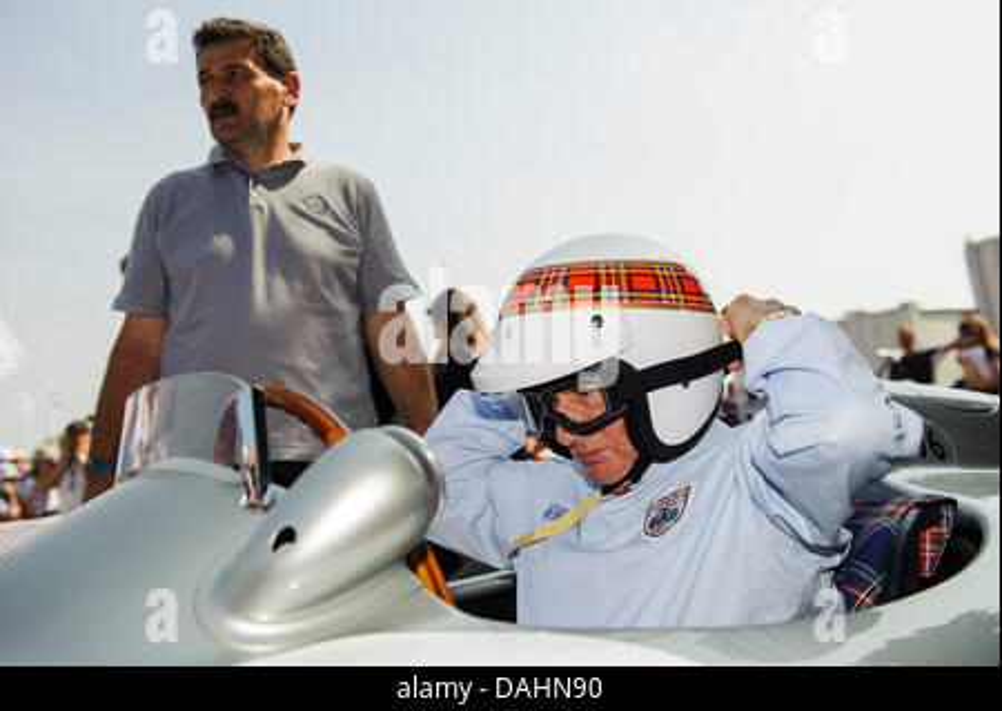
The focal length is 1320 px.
**Question:** How far into the scene is the steering wheel near (330,437), counting from the camera?
1. 1.60 metres 2. 7.60 metres 3. 3.49 metres
**Answer:** 1

**Question:** camera to the white crash helmet near (615,339) distance pls
1. 0.95 metres 2. 0.51 metres 3. 1.77 metres
**Answer:** 3

**Question:** Where along the depth axis is the older man standing near (261,264), counting from the camera?
1. 5.00 metres 2. 23.40 metres 3. 10.81 metres 4. 2.31 metres
**Answer:** 4

**Question:** How far does pixel (564,273) lie from the point of view of this shot?
1. 1.81 metres 2. 0.96 metres
**Answer:** 1

**Question:** In terms of distance from the camera, does pixel (747,582) exceed pixel (261,286)?
1. No 2. Yes
**Answer:** 1

**Question:** Camera distance of the man wearing helmet near (660,446)?
1. 2.97 metres 2. 1.75 metres 3. 1.03 metres
**Answer:** 2

**Question:** Tell me the distance between the camera and pixel (653,444).
1. 5.25 metres 2. 9.10 metres 3. 3.03 metres 4. 1.75 metres
**Answer:** 4

**Question:** Between the older man standing near (261,264) and the man wearing helmet near (660,446), how far is it?
1. 0.89 metres 2. 0.58 metres
**Answer:** 1

